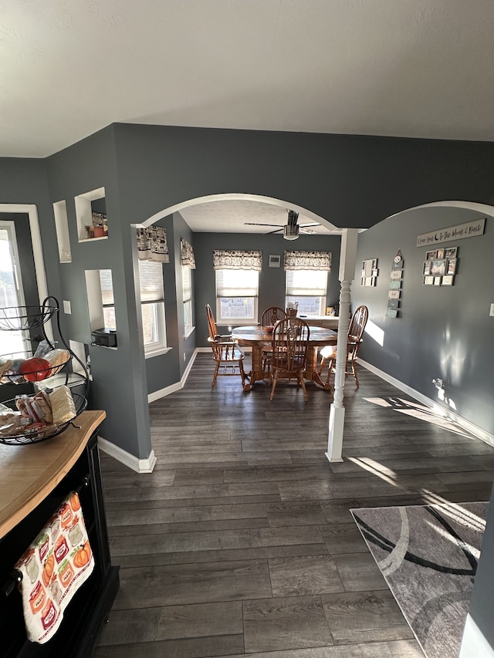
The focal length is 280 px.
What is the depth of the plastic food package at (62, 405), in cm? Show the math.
Edges: (57, 387), (64, 423)
True size ≈ 13.8 cm
Size in pixels = sqrt((64 - 57)^2 + (423 - 387)^2) = 37 px
Depth = focal length * true size / size in pixels = 280 * 13.8 / 37 = 104.4 cm
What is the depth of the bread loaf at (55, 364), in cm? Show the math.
Edges: (43, 358), (69, 352)
True size ≈ 10.1 cm
Size in pixels = sqrt((69 - 43)^2 + (358 - 352)^2) = 27 px
Depth = focal length * true size / size in pixels = 280 * 10.1 / 27 = 104.7 cm
